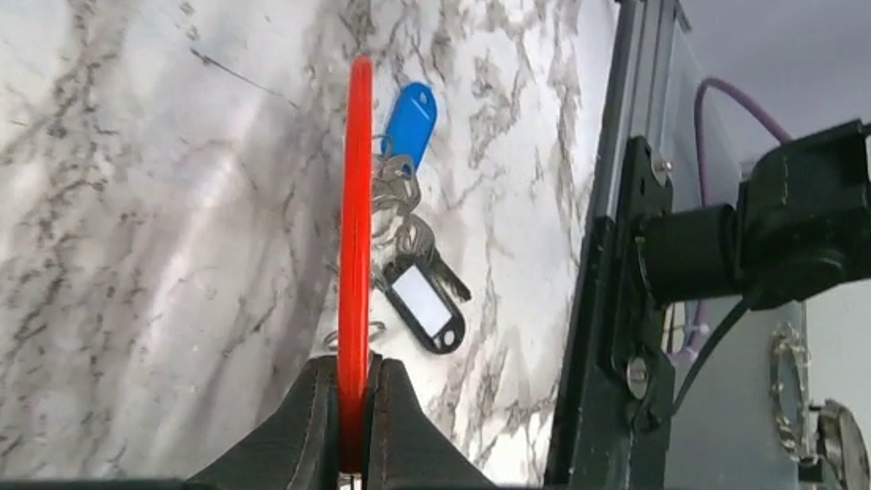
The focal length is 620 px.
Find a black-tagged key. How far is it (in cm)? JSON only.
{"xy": [424, 304], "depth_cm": 26.6}
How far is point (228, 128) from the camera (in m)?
0.21
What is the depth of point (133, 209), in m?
0.18
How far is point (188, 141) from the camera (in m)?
0.20
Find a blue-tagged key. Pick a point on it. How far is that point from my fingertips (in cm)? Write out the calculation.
Where the fingertips would meet: at (358, 374), depth ≈ 14.9 cm
Blue-tagged key: at (410, 122), depth ≈ 26.6 cm
Ahead = object depth − fingertip depth = 26.6 − 14.9 = 11.7 cm
Right of the fingertips ≈ 1.7 cm
Down from the fingertips ≈ -9.3 cm
Total distance = √(ahead² + right² + down²) = √(11.7² + 1.7² + (-9.3)²) = 15.0 cm
